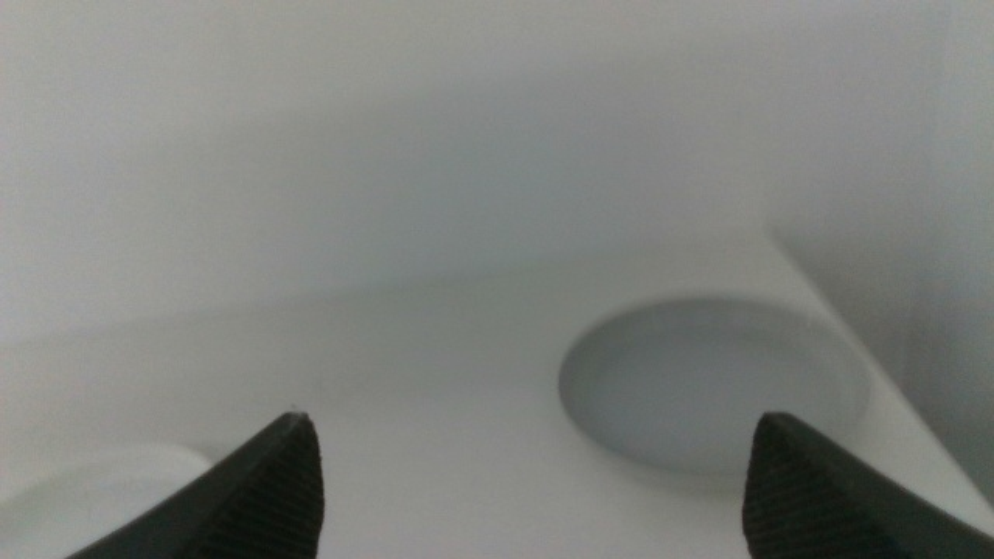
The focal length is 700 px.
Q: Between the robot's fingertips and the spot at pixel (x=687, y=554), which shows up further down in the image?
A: the spot at pixel (x=687, y=554)
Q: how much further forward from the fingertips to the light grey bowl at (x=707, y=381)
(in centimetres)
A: 29.1 cm
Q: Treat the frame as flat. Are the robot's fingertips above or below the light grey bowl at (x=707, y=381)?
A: below
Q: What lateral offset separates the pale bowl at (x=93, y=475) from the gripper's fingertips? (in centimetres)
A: left: 27.0 cm
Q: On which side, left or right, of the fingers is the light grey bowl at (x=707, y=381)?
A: right
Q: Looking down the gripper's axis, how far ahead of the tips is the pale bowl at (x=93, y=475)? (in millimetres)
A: 285 mm
